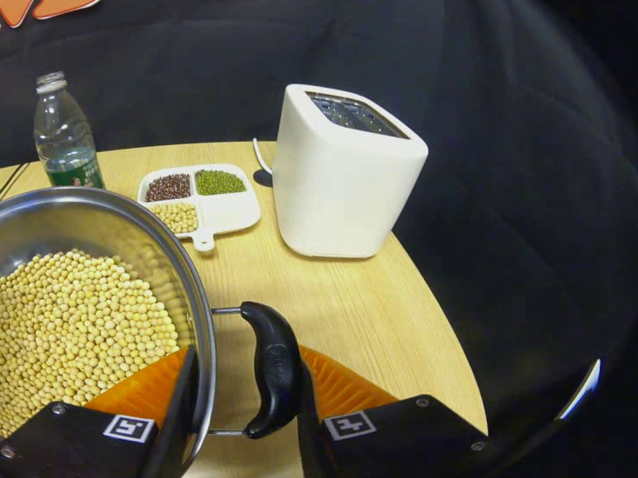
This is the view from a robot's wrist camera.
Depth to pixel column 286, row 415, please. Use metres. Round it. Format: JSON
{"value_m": 0.09}
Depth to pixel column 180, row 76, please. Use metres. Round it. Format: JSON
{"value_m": 0.44}
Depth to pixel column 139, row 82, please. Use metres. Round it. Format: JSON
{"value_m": 0.42}
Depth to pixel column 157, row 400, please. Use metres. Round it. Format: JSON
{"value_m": 0.07}
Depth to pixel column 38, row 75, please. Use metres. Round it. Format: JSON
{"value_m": 0.27}
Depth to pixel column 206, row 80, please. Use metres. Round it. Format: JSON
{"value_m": 0.48}
